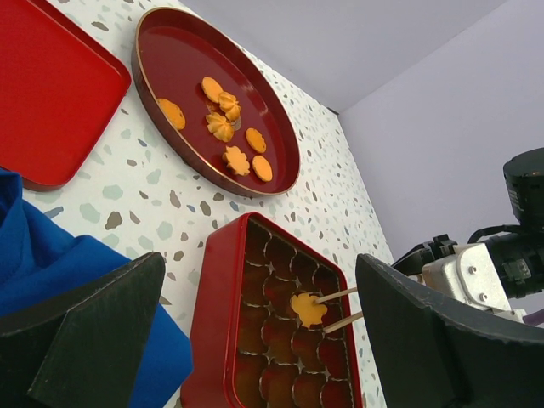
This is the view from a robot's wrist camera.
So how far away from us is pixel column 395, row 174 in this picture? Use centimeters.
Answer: 86.7 centimeters or so.
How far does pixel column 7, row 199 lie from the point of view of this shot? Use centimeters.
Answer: 19.7 centimeters, roughly.
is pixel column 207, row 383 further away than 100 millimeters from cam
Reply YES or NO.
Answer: YES
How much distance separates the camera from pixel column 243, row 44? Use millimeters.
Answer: The camera is 693 millimeters from pixel column 243, row 44.
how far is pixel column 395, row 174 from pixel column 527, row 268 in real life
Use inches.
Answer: About 24.0 inches, straight-line.
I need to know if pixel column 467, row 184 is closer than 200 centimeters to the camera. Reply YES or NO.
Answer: YES
